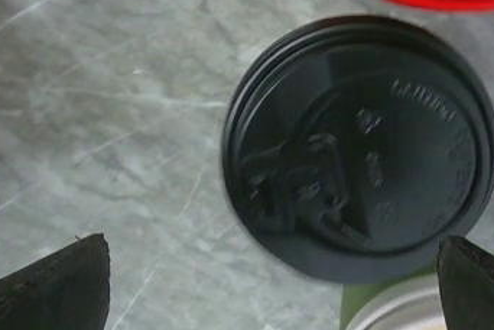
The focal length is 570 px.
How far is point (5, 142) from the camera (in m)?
0.30
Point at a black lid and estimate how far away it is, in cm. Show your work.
Pixel: (361, 135)
Endpoints: (253, 234), (464, 60)
Apparent size = sqrt((464 - 253)^2 + (234 - 60)^2) = 273 px
Actual size: about 8.4 cm
Distance = focal length * actual size / apparent size = 570 * 8.4 / 273 = 17.5 cm
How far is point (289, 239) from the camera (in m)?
0.18
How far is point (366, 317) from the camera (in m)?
0.21
